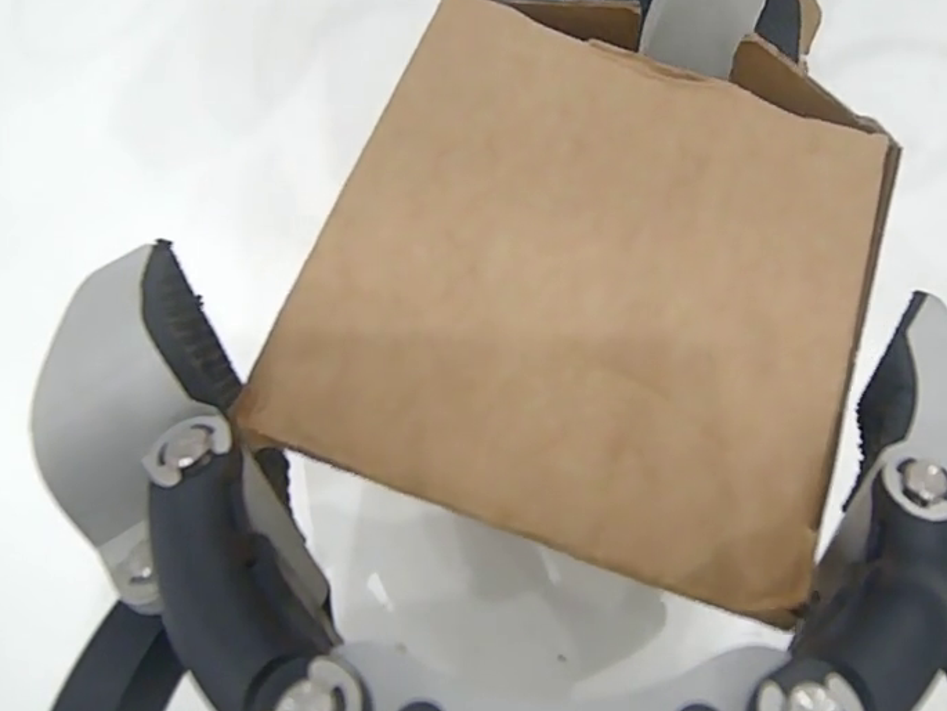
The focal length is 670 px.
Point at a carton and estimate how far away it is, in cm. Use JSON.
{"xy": [577, 305], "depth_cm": 9.2}
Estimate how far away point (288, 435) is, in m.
0.086
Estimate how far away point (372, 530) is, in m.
0.158
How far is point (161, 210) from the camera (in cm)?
18.2
